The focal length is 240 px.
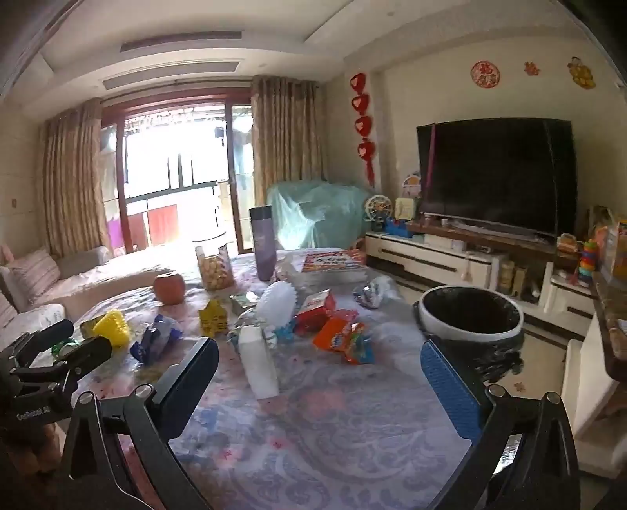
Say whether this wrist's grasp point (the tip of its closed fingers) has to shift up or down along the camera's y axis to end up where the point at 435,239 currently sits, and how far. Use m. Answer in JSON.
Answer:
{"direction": "up", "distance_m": 0.237}

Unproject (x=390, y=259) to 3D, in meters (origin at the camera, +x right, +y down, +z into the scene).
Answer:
(0.581, -0.075, 1.871)

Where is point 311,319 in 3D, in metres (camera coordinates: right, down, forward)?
(-0.009, 0.076, 0.361)

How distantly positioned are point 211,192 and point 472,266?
137.66 inches

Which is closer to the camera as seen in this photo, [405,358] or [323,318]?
[405,358]

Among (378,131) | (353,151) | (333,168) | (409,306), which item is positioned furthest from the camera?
(333,168)

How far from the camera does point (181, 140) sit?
2.685m

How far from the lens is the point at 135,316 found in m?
0.488

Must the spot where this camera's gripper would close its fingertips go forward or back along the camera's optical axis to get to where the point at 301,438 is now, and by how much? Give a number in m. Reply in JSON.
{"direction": "forward", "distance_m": 0.063}

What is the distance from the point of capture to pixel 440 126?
130.6 cm

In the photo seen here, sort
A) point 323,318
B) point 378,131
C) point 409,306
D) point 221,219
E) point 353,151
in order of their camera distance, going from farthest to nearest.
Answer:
point 221,219 > point 353,151 > point 378,131 > point 409,306 > point 323,318

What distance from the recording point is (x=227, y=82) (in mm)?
1956

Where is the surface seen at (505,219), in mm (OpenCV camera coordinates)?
(1163, -302, 1132)

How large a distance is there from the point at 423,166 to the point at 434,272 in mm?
777

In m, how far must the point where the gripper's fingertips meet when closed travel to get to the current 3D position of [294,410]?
0.156

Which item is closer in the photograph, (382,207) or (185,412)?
(185,412)

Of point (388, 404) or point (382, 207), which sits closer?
point (388, 404)

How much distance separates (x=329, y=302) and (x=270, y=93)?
2.775 m

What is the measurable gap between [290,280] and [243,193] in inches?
92.53

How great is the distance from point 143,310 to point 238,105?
2.639 meters

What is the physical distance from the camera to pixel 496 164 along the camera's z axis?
1.068 metres

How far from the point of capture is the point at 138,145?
2.403m

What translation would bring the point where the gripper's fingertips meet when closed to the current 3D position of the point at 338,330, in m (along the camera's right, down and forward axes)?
(0.027, 0.046, 0.183)

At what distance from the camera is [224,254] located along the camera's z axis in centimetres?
58.2

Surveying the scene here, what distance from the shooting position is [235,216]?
8.371ft

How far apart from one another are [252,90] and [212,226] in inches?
83.75

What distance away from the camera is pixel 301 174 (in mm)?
2696
